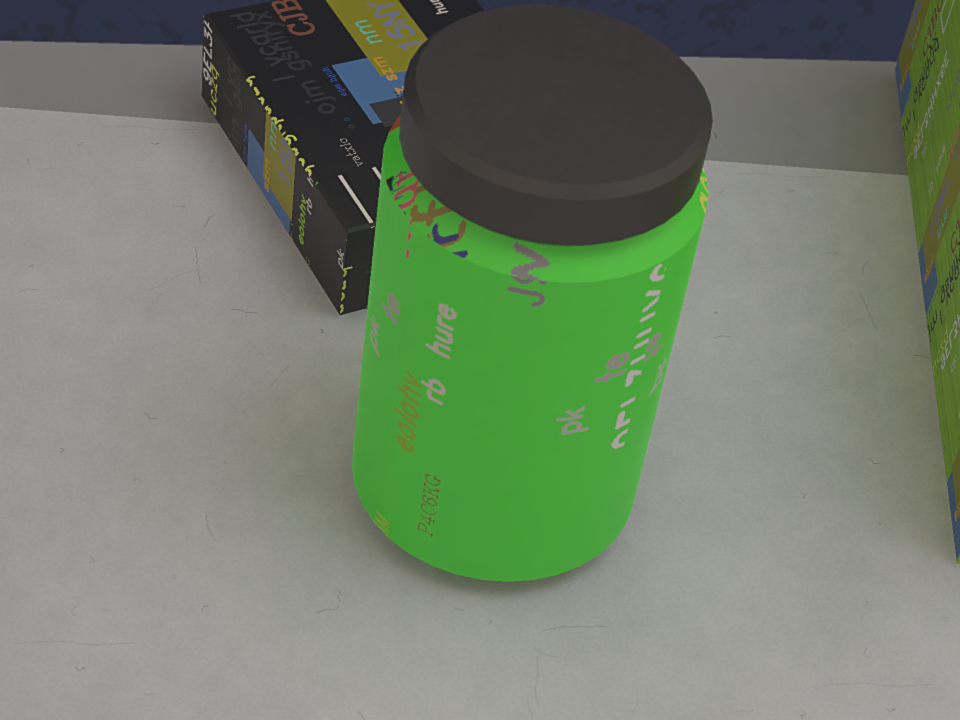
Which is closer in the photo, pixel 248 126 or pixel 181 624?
pixel 181 624

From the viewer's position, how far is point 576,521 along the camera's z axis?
443 millimetres

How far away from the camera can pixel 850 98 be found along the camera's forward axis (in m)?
0.60

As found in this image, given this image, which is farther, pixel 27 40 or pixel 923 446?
pixel 27 40

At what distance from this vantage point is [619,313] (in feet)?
1.31

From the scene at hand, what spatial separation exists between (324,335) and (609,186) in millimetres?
143

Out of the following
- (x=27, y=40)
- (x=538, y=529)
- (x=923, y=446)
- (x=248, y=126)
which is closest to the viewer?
(x=538, y=529)

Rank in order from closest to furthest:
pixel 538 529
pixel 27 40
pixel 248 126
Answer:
pixel 538 529 < pixel 248 126 < pixel 27 40

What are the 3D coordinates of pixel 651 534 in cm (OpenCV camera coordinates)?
(3.9, 4.0, 47.3)

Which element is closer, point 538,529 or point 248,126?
point 538,529

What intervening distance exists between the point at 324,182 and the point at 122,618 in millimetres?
122

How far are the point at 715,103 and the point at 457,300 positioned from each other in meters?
0.22

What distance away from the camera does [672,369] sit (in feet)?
1.68

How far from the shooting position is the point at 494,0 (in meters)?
0.89

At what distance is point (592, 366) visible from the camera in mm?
408

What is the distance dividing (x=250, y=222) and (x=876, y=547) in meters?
0.18

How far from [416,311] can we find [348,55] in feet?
0.49

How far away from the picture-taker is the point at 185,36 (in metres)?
0.88

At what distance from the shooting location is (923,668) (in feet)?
1.49

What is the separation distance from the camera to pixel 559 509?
43.7 cm

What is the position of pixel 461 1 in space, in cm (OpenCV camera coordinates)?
(-0.5, -9.7, 56.3)

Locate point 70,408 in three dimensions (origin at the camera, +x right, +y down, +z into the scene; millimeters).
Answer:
(-94, 11, 480)

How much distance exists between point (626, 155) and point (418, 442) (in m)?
0.08
